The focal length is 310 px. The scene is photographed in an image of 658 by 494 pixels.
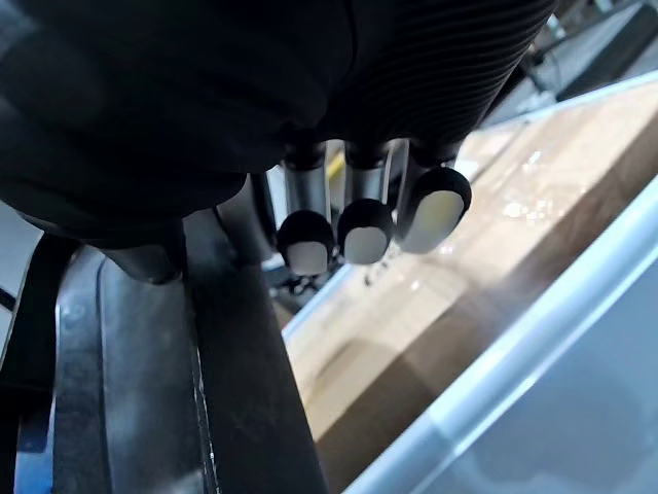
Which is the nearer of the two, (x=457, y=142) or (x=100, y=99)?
(x=100, y=99)

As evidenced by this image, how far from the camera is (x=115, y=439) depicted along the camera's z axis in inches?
3.53

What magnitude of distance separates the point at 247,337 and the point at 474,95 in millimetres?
97

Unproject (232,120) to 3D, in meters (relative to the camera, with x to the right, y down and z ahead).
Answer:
(-0.015, -0.024, 0.053)

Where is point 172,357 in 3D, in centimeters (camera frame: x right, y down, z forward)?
(-4.6, 2.9, 9.5)

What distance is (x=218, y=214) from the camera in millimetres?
120

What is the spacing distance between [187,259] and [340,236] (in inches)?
2.18

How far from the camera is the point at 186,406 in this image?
88 mm

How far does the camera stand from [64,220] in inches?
2.27

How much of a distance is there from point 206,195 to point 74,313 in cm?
10.5

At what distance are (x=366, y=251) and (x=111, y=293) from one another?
10.2 cm

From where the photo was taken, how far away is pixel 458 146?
91mm

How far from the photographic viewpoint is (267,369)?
10.7 cm

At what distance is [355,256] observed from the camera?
4.86 inches

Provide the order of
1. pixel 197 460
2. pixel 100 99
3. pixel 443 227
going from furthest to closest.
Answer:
1. pixel 443 227
2. pixel 197 460
3. pixel 100 99

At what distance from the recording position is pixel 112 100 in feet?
0.143

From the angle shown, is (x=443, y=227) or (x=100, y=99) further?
(x=443, y=227)

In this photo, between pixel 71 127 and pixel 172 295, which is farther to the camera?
pixel 172 295

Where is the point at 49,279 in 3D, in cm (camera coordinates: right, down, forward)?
(-13.7, 0.9, 15.6)

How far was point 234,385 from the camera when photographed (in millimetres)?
96

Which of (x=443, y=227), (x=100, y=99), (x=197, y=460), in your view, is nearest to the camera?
(x=100, y=99)

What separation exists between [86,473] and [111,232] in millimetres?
71
